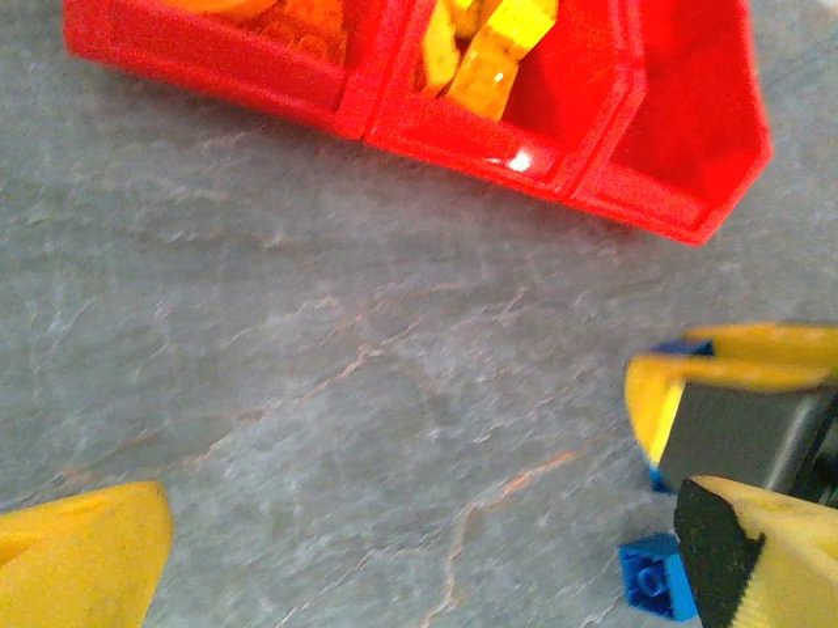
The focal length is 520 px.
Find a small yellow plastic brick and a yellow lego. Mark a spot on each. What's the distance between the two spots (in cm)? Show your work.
Small yellow plastic brick: at (485, 79), depth: about 28.7 cm
Yellow lego: at (521, 22), depth: about 29.1 cm
Offset in the image plane: about 4.0 cm
Depth offset = 29.1 - 28.7 = 0.4 cm
Distance = sqrt(offset in the image plane^2 + depth offset^2) = sqrt(4.0^2 + 0.4^2) = 4.0 cm
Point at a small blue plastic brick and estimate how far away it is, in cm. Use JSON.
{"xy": [656, 581], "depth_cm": 27.1}
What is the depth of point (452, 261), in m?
0.282
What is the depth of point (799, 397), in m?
0.135
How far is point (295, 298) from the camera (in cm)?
23.8
